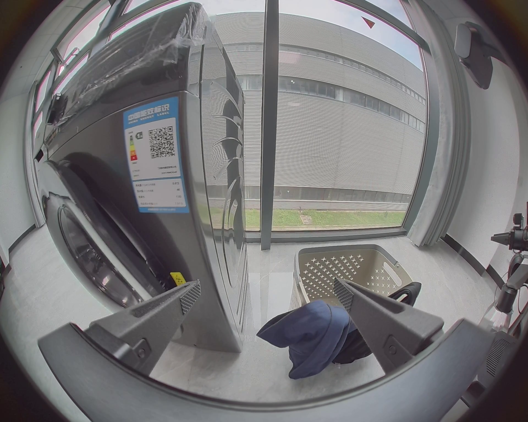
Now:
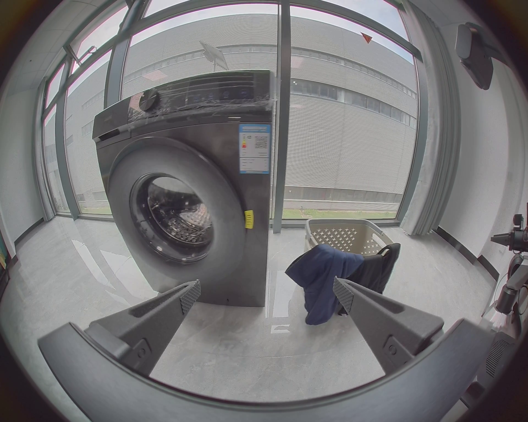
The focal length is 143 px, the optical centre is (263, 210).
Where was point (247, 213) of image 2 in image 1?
[174, 274]
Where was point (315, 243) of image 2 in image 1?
[304, 295]
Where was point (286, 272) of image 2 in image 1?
[260, 334]
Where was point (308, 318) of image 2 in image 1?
[293, 374]
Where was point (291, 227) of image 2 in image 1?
[282, 241]
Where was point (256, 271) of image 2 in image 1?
[217, 330]
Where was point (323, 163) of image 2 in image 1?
[321, 166]
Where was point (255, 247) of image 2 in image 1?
[205, 312]
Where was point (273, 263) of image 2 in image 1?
[257, 291]
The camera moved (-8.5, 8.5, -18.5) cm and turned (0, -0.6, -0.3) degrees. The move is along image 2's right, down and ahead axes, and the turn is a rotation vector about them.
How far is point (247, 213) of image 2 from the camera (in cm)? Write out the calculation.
In image 1: (174, 274)
Lens distortion: too large to triangulate
Depth by eye ≈ 36.2 cm
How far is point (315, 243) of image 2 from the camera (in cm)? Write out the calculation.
In image 1: (304, 295)
Lens distortion: too large to triangulate
Depth by eye ≈ 48.9 cm
